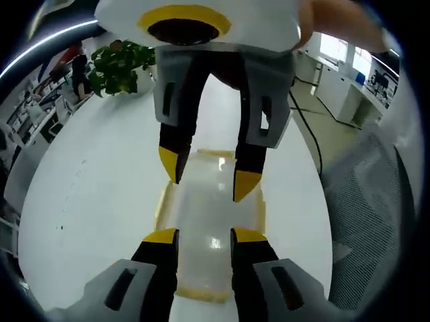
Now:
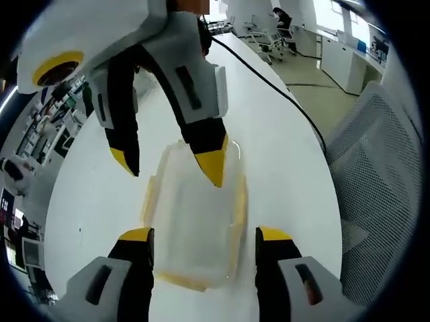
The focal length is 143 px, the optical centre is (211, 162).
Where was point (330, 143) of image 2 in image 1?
[326, 171]
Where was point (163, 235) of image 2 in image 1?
hidden
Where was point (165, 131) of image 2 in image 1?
hidden
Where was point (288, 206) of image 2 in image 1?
[289, 223]
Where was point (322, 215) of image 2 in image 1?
[316, 232]
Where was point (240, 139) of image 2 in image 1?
hidden
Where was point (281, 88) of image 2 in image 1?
hidden
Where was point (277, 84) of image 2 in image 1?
hidden
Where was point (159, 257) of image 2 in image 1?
hidden
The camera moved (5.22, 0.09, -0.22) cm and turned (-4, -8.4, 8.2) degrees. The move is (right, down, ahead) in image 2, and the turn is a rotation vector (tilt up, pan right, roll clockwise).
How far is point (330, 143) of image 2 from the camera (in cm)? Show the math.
Match in image 1: (326, 171)
Lens distortion: too large to triangulate
Depth: about 18.6 cm
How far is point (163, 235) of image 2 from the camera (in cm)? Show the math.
Match in image 1: hidden, so can't triangulate
Depth: about 20.1 cm
